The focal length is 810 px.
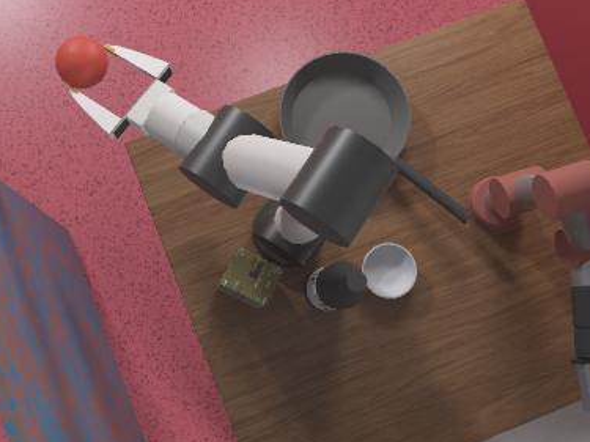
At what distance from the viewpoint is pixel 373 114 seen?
1.52m

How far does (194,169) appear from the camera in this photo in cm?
109.0

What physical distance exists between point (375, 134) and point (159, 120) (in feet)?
1.65

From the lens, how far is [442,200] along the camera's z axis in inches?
57.03

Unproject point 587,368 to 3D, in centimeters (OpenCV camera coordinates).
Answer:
(46.9, 23.7, 133.3)

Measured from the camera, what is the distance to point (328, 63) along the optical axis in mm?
1496

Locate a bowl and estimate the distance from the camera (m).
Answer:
[389,271], 1.482 m

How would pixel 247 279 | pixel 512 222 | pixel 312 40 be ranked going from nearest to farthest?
pixel 247 279 < pixel 512 222 < pixel 312 40

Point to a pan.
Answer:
[357, 107]

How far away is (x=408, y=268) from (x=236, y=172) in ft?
1.70

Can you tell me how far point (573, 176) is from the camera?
1204mm

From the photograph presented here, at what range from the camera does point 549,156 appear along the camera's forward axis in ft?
5.09

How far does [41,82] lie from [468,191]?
50.21 inches

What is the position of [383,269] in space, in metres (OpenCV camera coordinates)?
(0.159, 0.088, 1.481)

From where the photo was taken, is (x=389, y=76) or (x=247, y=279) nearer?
(x=247, y=279)

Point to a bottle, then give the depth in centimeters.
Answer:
(335, 287), 123.9 centimeters

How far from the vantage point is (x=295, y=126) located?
1496 mm

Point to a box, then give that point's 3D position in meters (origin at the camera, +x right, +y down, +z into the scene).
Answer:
(250, 279), at (-0.069, 0.091, 1.268)

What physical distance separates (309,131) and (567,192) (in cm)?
49.1

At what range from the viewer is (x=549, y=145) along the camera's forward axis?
1554 mm
